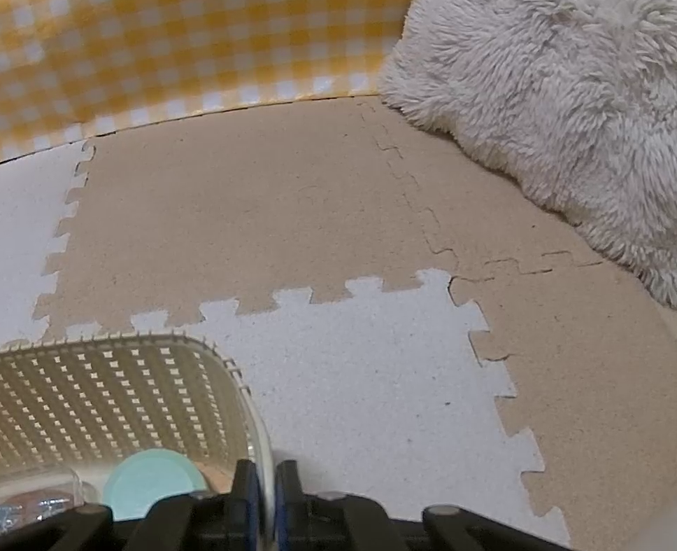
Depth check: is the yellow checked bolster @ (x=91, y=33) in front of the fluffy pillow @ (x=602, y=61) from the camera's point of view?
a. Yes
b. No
b.
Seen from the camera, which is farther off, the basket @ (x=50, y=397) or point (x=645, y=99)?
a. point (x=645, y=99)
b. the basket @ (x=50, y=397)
a.
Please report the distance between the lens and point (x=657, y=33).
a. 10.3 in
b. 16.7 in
a.
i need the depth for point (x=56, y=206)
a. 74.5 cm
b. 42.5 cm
b.
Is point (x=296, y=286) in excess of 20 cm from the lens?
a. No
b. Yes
b.
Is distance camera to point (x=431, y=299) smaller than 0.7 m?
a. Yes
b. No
a.
